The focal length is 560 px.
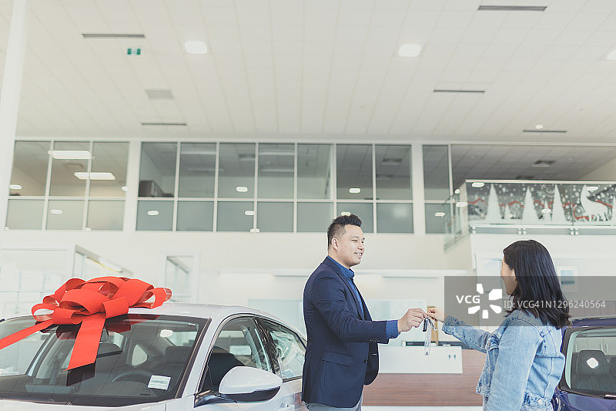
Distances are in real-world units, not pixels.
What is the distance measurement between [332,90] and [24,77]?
5093 millimetres

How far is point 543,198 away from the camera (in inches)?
412

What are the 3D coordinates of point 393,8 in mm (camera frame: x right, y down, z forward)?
(1084, -2512, 7098)

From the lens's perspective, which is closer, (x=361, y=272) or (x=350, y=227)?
(x=350, y=227)

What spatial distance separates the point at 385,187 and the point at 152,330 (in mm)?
10030

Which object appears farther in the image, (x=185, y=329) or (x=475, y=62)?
(x=475, y=62)

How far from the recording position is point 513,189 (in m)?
10.5

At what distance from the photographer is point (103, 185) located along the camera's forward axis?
11.8 meters

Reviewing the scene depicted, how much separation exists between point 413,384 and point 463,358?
3.07ft

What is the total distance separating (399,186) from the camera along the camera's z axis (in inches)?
472

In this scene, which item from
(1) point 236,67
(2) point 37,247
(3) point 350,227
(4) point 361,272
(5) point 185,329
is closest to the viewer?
(5) point 185,329

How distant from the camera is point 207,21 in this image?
7461mm

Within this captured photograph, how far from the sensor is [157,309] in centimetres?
240

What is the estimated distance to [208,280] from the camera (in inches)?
439

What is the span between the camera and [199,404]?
1964mm

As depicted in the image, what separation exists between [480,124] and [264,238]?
492cm

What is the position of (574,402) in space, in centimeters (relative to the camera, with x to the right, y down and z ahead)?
(150, 111, 314)

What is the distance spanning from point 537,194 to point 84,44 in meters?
8.23

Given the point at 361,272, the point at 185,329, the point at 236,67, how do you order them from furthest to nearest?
the point at 361,272 → the point at 236,67 → the point at 185,329

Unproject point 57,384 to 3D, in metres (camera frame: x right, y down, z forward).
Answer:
(-0.91, 0.65, 2.02)

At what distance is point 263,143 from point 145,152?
257cm

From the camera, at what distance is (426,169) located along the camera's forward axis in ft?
39.6

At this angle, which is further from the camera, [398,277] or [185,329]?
[398,277]
